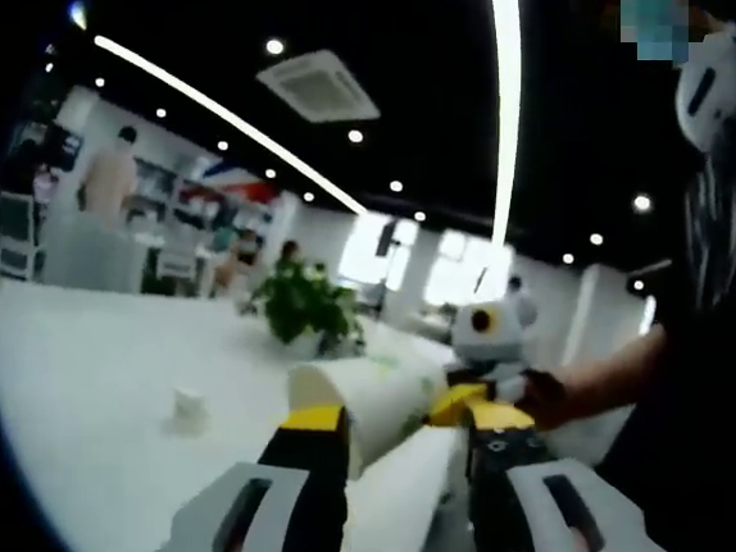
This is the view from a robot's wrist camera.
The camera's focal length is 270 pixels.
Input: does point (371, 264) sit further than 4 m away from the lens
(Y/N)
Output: Y.
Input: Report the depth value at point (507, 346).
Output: About 0.22 m from the camera.
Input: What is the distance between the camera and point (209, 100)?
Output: I'd estimate 2.59 m.
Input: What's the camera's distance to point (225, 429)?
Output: It's about 0.39 m away.
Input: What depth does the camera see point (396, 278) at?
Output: 5.65 m or so.
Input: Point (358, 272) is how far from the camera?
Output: Roughly 5.85 m.
